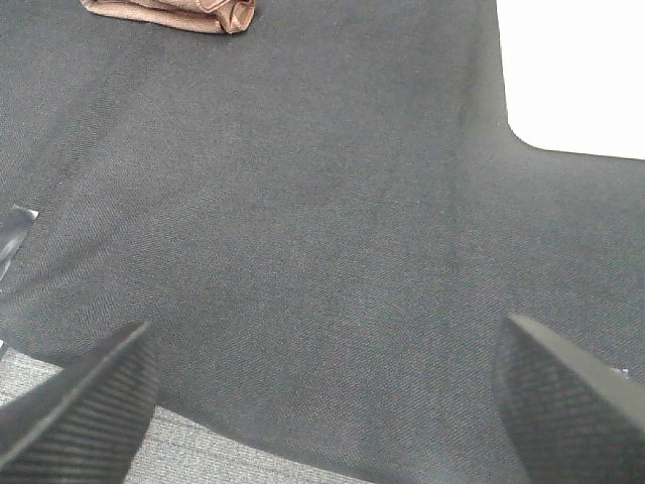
[INFO] closer one (the spot at pixel (x=13, y=389), the spot at pixel (x=3, y=176)): spot at pixel (x=13, y=389)
[INFO] closer to viewer the spot at pixel (x=15, y=328) vs the towel @ (x=172, y=15): spot at pixel (x=15, y=328)
[INFO] range the spot at pixel (x=233, y=102) to the towel @ (x=172, y=15) (centimetres): 13.7
[INFO] more remote of the spot at pixel (x=173, y=453) and the spot at pixel (x=97, y=115): spot at pixel (x=97, y=115)
